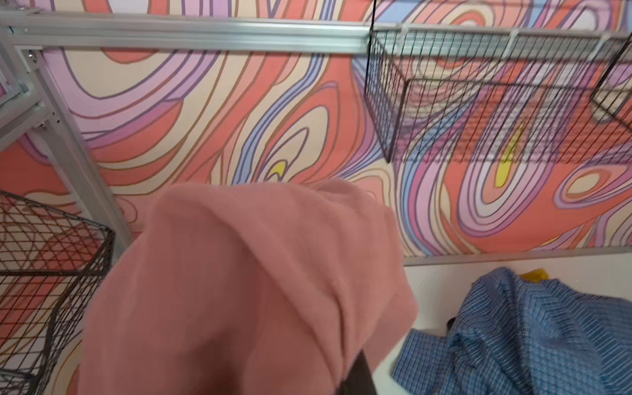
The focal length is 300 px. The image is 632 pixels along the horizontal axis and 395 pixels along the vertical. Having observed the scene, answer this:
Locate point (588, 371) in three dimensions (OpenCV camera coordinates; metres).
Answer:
(0.327, 0.194, 0.351)

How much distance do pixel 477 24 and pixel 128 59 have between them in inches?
19.31

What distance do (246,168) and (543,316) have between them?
19.63 inches

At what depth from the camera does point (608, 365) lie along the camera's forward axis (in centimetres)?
39.8

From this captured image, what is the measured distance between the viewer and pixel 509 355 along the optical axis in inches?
16.49

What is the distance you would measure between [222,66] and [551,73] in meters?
0.515

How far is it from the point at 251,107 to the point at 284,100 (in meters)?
0.053

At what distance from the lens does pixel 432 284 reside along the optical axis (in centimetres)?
63.5

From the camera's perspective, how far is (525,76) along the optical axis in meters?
0.464

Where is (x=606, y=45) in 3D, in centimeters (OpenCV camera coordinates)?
(40.6, -19.8, 39.0)

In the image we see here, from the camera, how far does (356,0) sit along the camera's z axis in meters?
0.382

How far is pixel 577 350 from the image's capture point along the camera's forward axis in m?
0.370

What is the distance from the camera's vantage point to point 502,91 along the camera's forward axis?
1.556 ft

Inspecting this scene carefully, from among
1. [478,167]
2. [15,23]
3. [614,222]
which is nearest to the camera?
[15,23]

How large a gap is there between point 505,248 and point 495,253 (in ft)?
0.122

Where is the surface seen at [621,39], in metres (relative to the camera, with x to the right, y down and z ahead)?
(0.420, -0.204, 0.383)

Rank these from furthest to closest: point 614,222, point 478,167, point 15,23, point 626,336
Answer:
point 614,222 → point 478,167 → point 626,336 → point 15,23

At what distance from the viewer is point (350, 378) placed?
72 millimetres

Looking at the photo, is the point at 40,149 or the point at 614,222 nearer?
the point at 40,149

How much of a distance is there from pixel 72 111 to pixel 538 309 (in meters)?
0.714

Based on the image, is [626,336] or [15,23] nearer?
[15,23]

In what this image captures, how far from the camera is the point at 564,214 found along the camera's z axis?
66.1cm

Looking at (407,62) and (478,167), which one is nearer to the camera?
(407,62)
